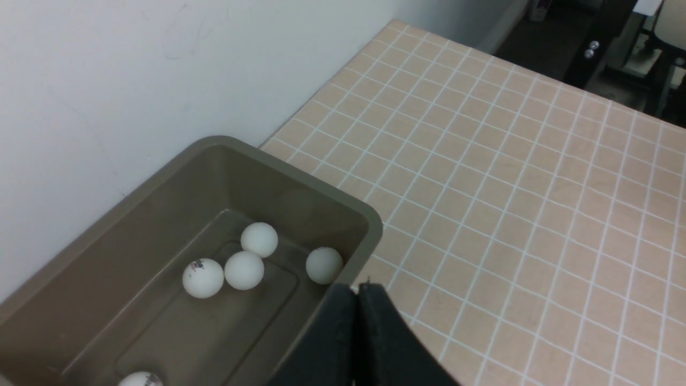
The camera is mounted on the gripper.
Does the spot at x=421, y=348 lie beyond 20 cm of the camera? Answer yes or no.
No.

With the spot at x=605, y=279 as zero, what's the depth of the spot at x=608, y=191?
About 9.5 cm.

Depth of the spot at x=374, y=104 from the viewer?
About 73.7 cm.

Of the two, the spot at x=447, y=250 and the spot at x=56, y=57, which is closest to the camera?
The spot at x=56, y=57.

What is the Euclidean distance between the spot at x=447, y=250 and the spot at x=181, y=302?
About 29.9 cm.

Let me check the distance from the spot at x=608, y=191 to the spot at x=56, y=57.
About 63.8 cm.

How far is the spot at x=181, y=302 from where the picture was taken?
About 50.0 cm.

